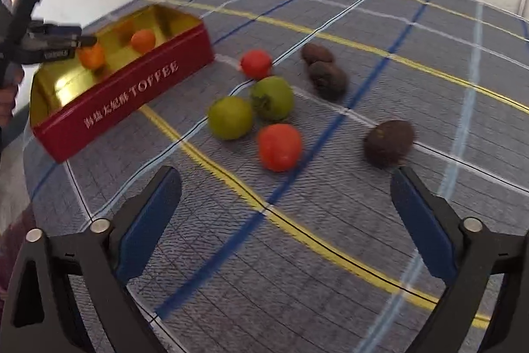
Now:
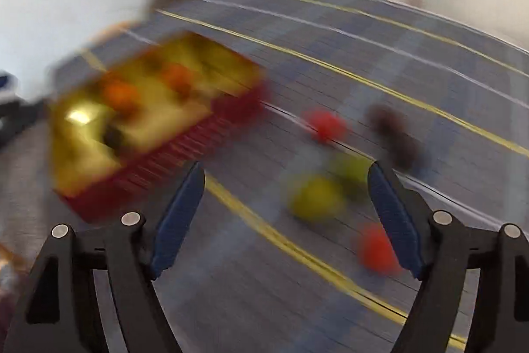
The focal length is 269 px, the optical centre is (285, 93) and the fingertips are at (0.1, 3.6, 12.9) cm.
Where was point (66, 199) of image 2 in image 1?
[36, 131]
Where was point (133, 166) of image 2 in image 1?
[89, 102]
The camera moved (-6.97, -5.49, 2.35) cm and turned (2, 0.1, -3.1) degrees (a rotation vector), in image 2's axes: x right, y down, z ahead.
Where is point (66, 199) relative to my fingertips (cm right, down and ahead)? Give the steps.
In image 1: (36, 131)
Lens distortion: too large to triangulate
Estimated depth ≈ 14.9 cm
Right of the camera ≈ -17.6 cm
Down from the camera ≈ 8.5 cm
Offset = (right, down, depth) − fingertips = (-17.6, 8.5, 14.9) − (0.1, 3.6, 12.9) = (-17.7, 4.9, 2.0) cm
Between the fingers? no
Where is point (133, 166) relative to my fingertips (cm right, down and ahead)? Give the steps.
In image 1: (89, 102)
Lens distortion: too large to triangulate
Estimated depth ≈ 18.8 cm
Right of the camera ≈ -12.5 cm
Down from the camera ≈ 6.0 cm
Offset = (right, down, depth) − fingertips = (-12.5, 6.0, 18.8) − (0.1, 3.6, 12.9) = (-12.6, 2.4, 5.9) cm
Between the fingers? no
